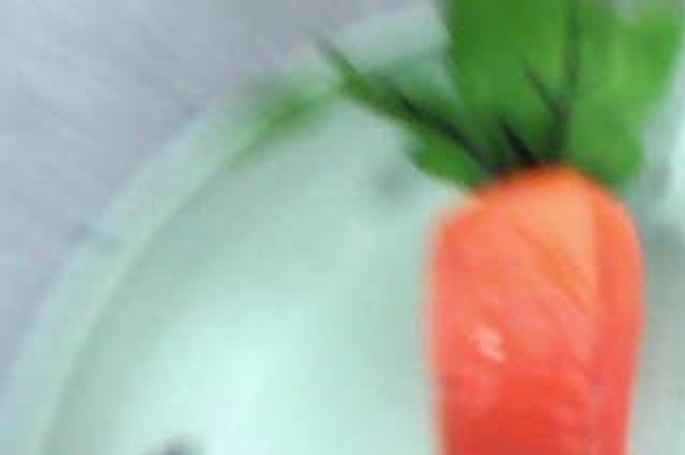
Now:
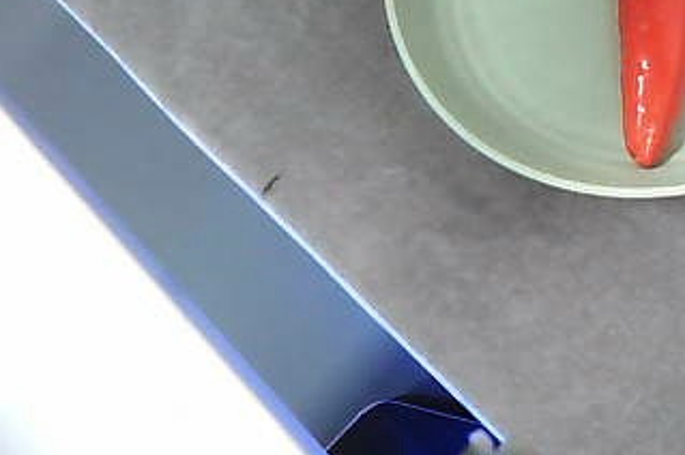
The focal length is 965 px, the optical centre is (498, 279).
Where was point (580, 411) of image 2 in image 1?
out of view
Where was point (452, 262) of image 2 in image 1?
out of view
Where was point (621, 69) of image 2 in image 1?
out of view
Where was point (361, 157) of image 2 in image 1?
out of view
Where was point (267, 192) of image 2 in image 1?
out of view
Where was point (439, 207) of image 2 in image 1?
out of view
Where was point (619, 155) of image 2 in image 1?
out of view
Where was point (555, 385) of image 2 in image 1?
out of view
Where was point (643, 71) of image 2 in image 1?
out of view
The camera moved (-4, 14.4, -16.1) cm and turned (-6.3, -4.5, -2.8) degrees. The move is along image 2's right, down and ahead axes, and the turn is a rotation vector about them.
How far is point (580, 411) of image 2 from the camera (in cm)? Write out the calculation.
Same point in image 1: out of view, so can't triangulate
Depth by eye ≈ 31.6 cm
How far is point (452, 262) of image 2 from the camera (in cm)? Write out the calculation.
Same point in image 1: out of view, so can't triangulate
Depth by eye ≈ 34.1 cm
